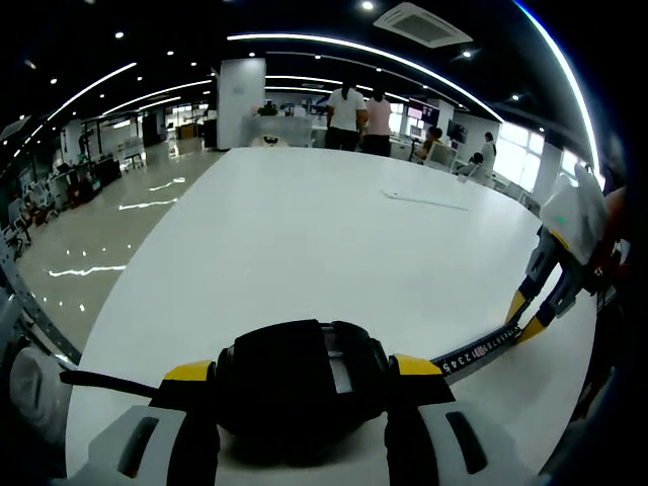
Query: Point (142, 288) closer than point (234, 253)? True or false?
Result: true
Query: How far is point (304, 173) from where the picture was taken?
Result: 538 millimeters
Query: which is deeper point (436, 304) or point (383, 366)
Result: point (436, 304)
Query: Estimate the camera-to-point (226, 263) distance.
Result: 230 millimeters
